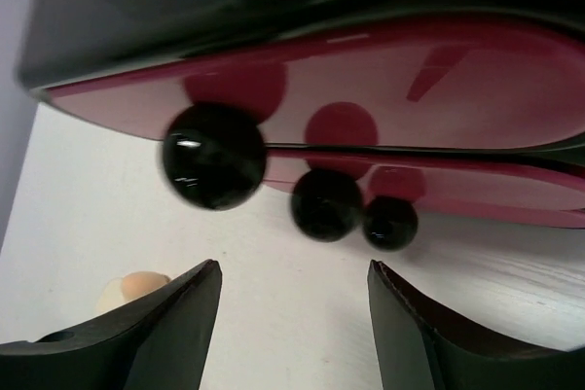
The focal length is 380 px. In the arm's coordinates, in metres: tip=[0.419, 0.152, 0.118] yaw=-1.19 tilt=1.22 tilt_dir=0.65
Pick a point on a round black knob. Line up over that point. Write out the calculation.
Round black knob: at (213, 145)
Going straight down, the gripper lands at: (397, 290)
Gap right in the picture ≈ 0.019 m (measured parallel to the ground, though from here the point appears left of the landing spot)
Gap up in the picture ≈ 0.024 m
Picture right, in the arm's axes = (cos(yaw), sin(yaw)) = (cos(-1.19), sin(-1.19)) = (0.372, -0.928)
Picture up, in the arm's axes = (-sin(yaw), cos(yaw)) = (0.928, 0.372)
Move = gap right × picture right + gap up × picture up = 0.019 × (0.372, -0.928) + 0.024 × (0.928, 0.372) = (0.029, -0.009) m
Target = tip + move = (0.419, 0.152) + (0.029, -0.009) = (0.448, 0.143) m
Length of the move = √(0.029² + (-0.009)²) = 0.030 m
Lined up to begin with (within 0.02 m)? 0.030 ≥ 0.02, so no
